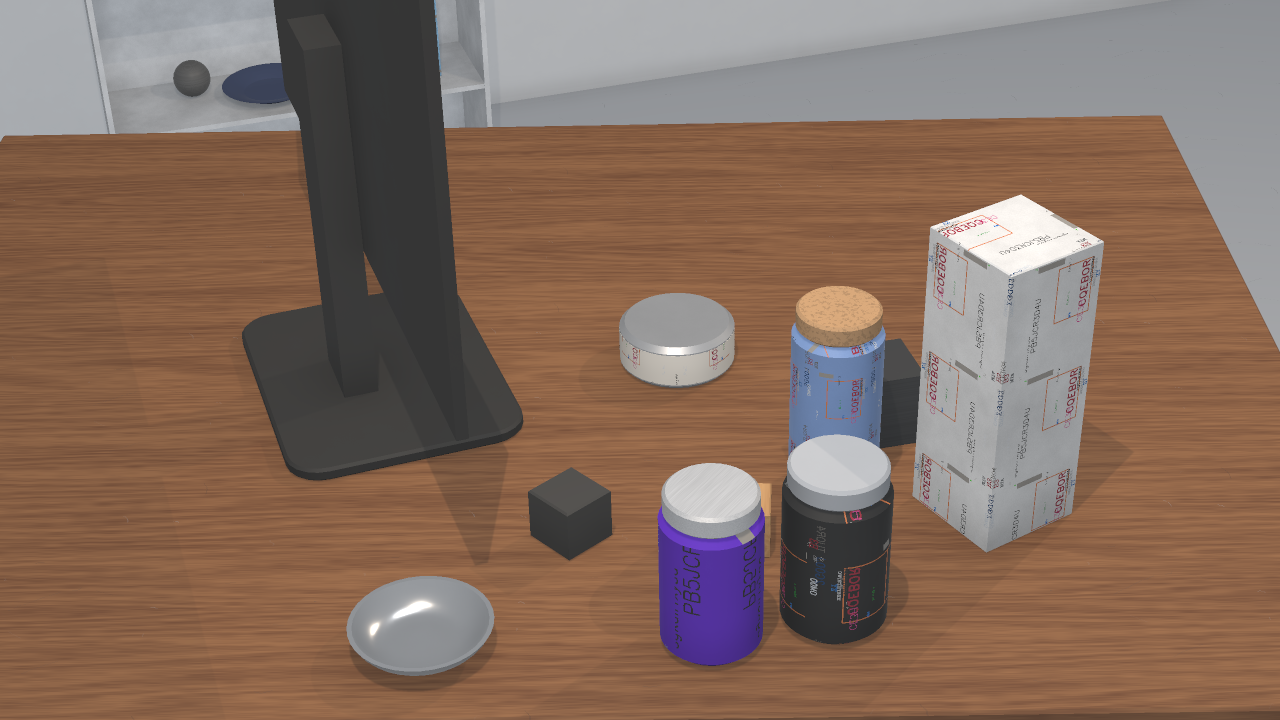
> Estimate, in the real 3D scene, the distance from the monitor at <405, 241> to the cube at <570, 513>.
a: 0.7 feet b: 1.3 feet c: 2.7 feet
a: 0.7 feet
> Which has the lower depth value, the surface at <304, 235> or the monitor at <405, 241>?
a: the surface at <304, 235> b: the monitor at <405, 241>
b: the monitor at <405, 241>
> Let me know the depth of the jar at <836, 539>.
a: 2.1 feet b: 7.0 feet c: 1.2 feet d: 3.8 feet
d: 3.8 feet
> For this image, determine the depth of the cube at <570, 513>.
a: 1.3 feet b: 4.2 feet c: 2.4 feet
b: 4.2 feet
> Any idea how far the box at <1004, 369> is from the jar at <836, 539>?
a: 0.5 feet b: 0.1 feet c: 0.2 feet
a: 0.5 feet
